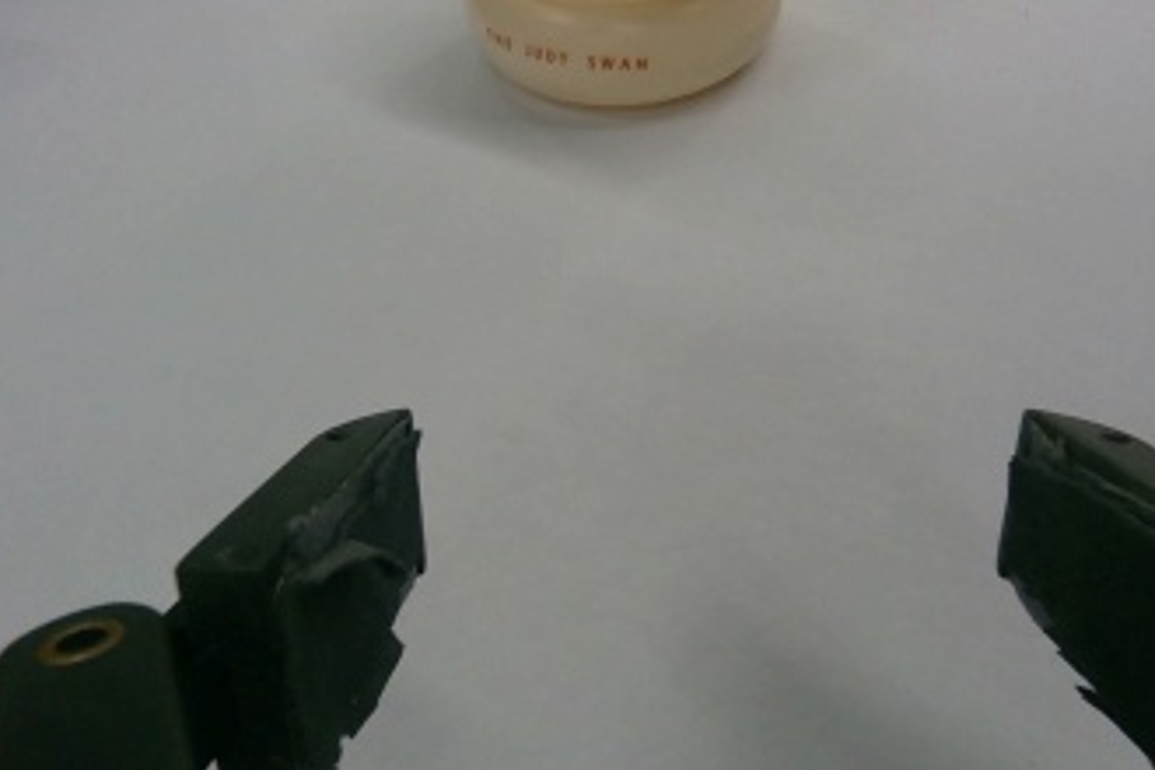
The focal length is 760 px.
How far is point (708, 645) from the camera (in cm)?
14.6
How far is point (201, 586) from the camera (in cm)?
6.3
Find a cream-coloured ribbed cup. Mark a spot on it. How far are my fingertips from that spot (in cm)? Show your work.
Where the fingertips would meet: pixel (699, 463), depth ≈ 11.2 cm
Cream-coloured ribbed cup: pixel (586, 50), depth ≈ 21.7 cm
Forward = object depth - fingertip depth = 21.7 - 11.2 = 10.5 cm
Right of the fingertips ≈ -2.4 cm
Down from the fingertips ≈ -11.2 cm
Distance = sqrt(forward^2 + right^2 + down^2) = sqrt(10.5^2 + (-2.4)^2 + (-11.2)^2) = 15.5 cm
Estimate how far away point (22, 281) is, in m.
0.211
